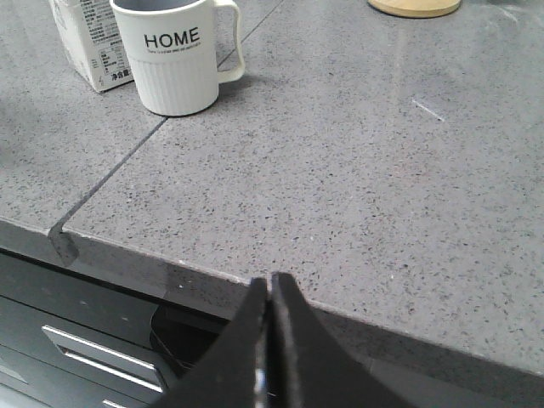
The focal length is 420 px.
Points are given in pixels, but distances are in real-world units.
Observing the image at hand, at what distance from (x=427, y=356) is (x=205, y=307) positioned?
145mm

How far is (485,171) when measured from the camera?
0.321 meters

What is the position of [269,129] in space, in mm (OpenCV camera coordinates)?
(0, -58, 373)

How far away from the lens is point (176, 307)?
1.138ft

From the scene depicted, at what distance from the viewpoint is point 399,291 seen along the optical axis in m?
0.247

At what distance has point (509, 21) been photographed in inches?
20.47

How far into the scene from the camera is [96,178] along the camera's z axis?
33.3 centimetres

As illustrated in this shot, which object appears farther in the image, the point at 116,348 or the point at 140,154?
the point at 116,348

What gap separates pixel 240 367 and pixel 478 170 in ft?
0.995

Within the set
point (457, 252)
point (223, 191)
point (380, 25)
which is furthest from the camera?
point (380, 25)

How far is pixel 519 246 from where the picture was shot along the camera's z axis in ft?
0.880

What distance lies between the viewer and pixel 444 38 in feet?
1.611

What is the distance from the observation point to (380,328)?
0.232 m

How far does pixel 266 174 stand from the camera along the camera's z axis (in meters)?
0.329

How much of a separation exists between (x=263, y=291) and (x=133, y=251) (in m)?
0.198

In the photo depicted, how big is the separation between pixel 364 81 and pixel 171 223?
0.253 meters

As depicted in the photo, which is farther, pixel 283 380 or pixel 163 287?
pixel 163 287

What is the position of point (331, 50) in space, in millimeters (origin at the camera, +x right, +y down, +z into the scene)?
(71, -165, 483)

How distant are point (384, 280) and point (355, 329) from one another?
34 mm

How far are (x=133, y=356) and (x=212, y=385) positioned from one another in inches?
17.72

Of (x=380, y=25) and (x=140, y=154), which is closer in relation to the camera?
(x=140, y=154)

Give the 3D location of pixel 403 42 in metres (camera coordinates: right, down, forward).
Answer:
(0.155, -0.175, 0.488)

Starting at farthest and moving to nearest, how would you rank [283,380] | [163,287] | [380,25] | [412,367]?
1. [380,25]
2. [163,287]
3. [412,367]
4. [283,380]
